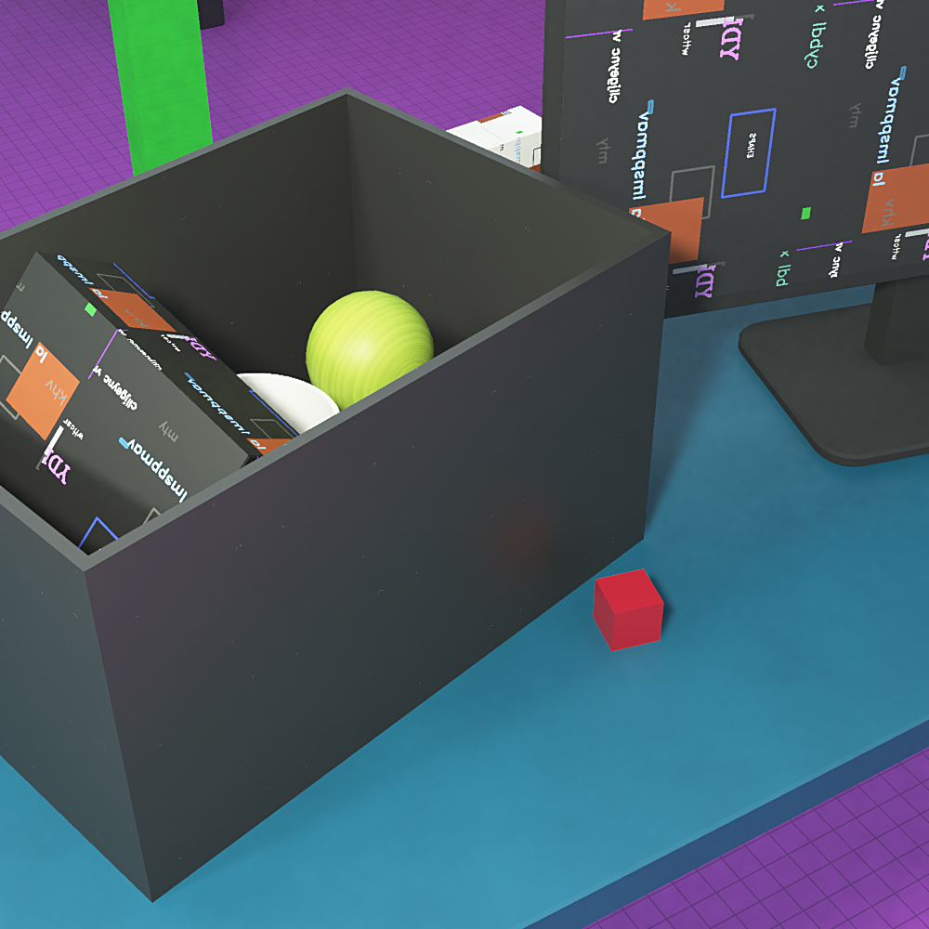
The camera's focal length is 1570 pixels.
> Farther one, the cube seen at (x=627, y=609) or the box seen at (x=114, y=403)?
cube
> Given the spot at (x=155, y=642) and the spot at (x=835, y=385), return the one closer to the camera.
spot at (x=155, y=642)
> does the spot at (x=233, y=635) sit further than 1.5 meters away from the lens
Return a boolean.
False
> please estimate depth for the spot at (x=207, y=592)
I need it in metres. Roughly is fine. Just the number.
0.70
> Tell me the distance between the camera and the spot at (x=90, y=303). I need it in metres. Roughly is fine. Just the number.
0.74
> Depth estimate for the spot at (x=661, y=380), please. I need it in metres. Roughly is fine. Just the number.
1.12
